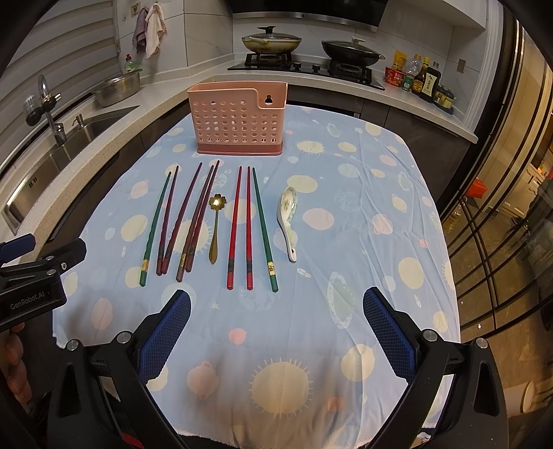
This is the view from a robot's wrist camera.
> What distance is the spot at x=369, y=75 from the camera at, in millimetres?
788 mm
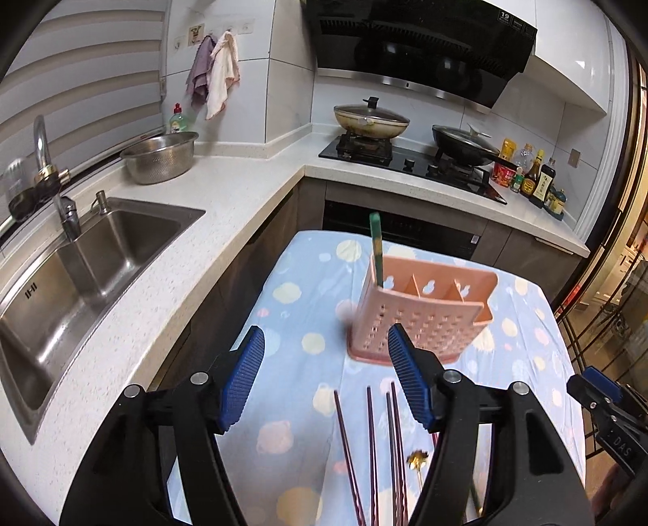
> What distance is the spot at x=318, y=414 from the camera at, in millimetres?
266 mm
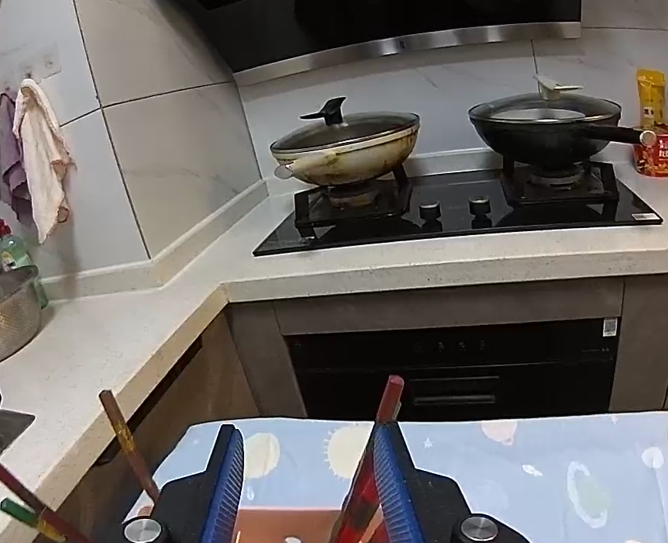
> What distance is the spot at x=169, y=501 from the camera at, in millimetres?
83 mm
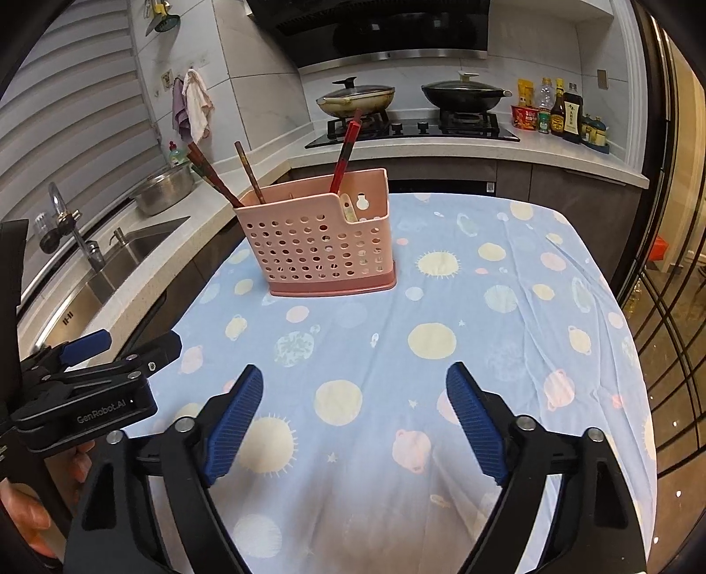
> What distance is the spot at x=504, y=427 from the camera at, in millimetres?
69 mm
